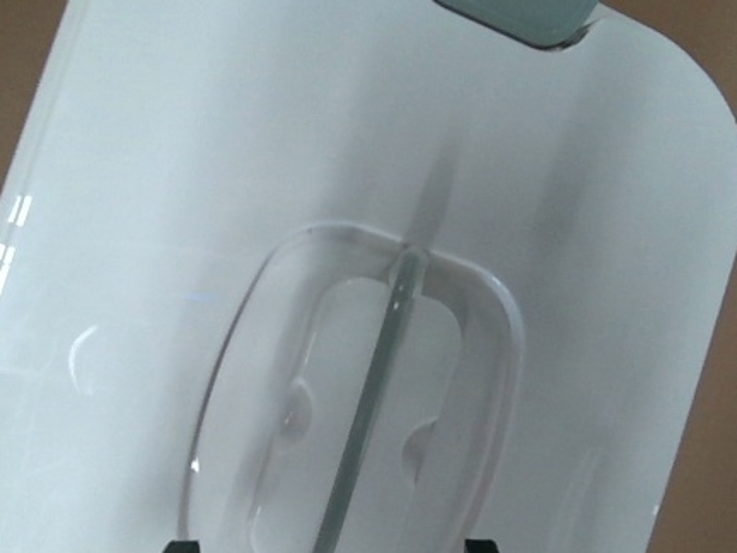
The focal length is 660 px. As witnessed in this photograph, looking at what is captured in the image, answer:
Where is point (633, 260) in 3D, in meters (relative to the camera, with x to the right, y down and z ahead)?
(0.096, -0.006, 0.239)

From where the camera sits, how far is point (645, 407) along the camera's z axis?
9.30 inches

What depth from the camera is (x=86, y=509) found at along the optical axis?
0.199 m

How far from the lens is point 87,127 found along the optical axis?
19.9cm

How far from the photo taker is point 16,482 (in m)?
0.193

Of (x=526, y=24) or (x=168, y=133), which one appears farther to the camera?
(x=526, y=24)

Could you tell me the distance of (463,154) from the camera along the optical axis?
0.228m

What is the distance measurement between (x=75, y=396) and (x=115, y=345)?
1.9 centimetres

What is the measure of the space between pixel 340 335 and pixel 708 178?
148 millimetres

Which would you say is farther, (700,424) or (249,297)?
(700,424)

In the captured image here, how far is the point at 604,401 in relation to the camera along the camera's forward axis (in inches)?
9.26

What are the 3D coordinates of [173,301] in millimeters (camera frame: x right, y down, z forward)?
(-61, 8, 207)

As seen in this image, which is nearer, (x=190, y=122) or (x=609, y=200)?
(x=190, y=122)

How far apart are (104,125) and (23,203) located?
0.033 metres

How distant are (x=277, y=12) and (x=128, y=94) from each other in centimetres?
5.3

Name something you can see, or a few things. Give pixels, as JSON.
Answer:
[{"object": "clear recessed handle", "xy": [367, 417]}]

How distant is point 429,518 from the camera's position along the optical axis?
22.5 centimetres

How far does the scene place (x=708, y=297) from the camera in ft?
0.796
